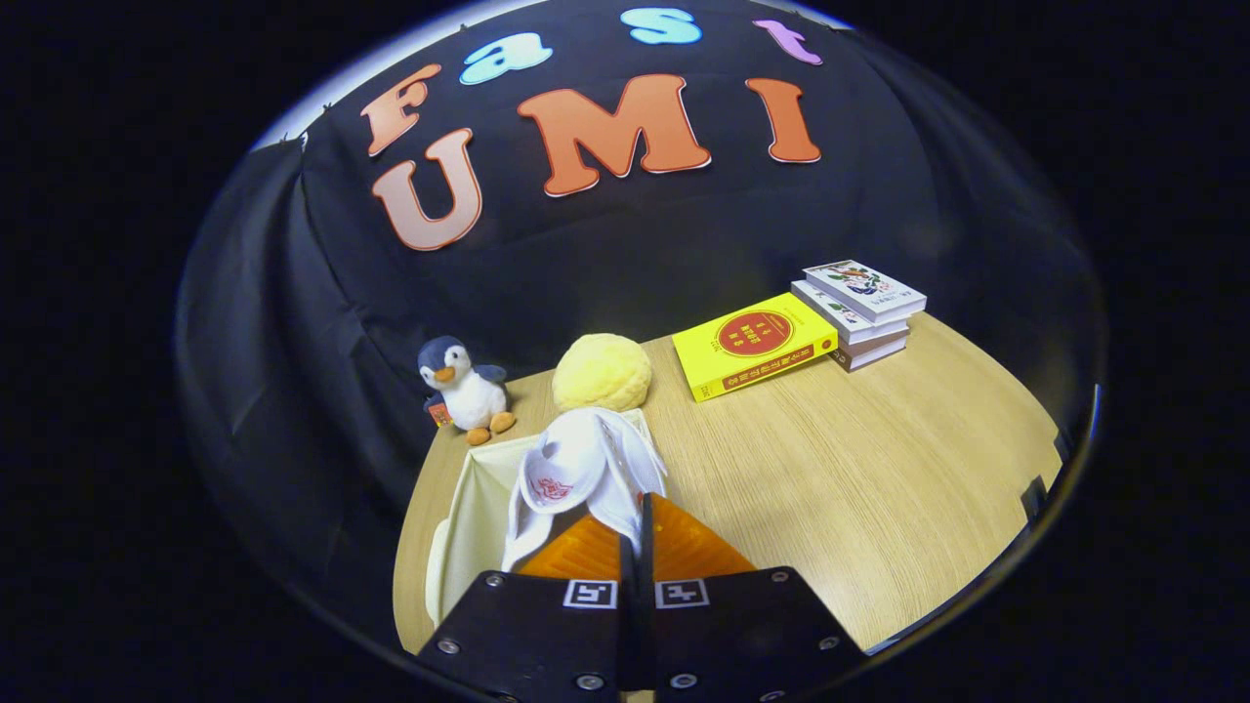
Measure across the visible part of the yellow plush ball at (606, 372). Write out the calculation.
True size ≈ 15.2 cm
Edge pixels: (555, 372), (652, 372)
Size in pixels = 652 − 555 = 97 px
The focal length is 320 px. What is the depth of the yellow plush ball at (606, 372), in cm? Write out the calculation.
Depth = focal length × true size ÷ size in pixels = 320 × 15.2 ÷ 97 = 50.1 cm
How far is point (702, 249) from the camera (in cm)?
66.4
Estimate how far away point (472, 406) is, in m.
0.534
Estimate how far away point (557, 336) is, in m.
0.783
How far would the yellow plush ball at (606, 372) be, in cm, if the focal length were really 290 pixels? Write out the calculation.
Depth = focal length × true size ÷ size in pixels = 290 × 15.2 ÷ 97 = 45.4 cm
